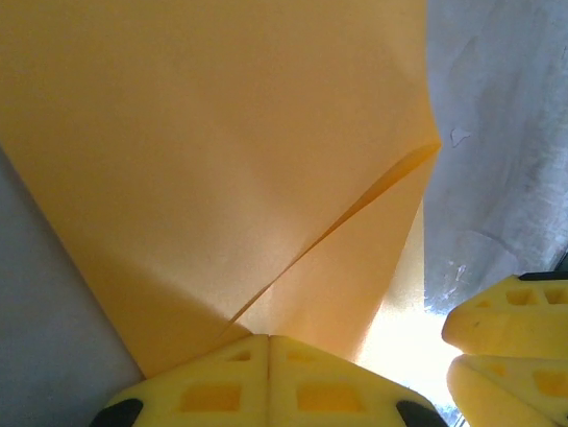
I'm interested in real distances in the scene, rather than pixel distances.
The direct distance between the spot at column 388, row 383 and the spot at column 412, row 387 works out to 13.2 centimeters.
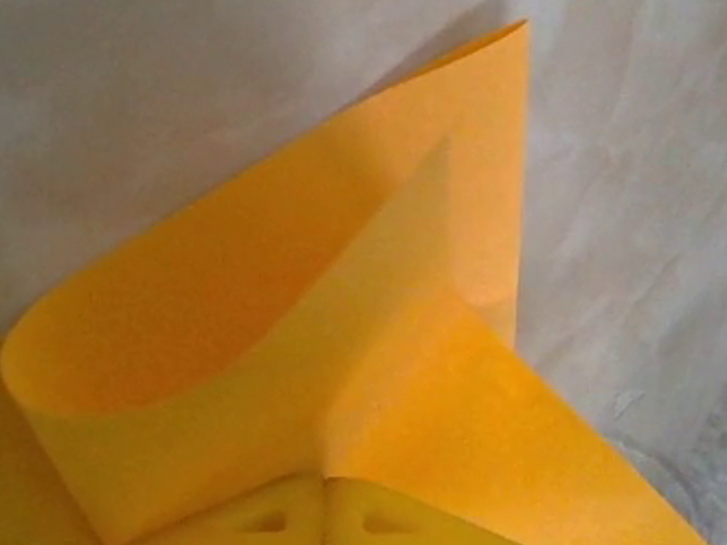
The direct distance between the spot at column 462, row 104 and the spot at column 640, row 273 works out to 7.5 centimeters.
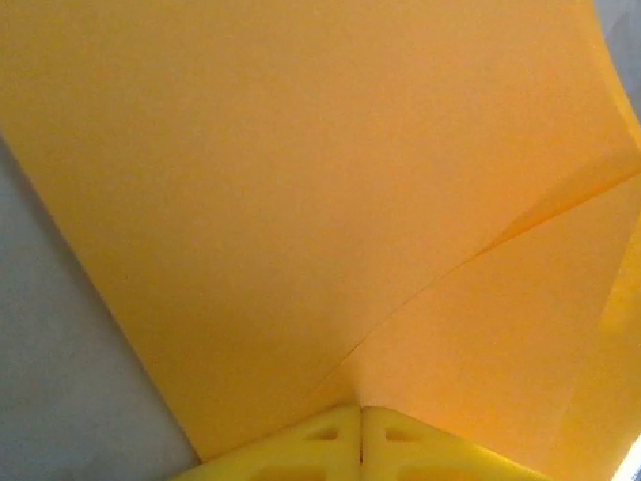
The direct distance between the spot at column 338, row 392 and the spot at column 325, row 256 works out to 2.4 centimeters.
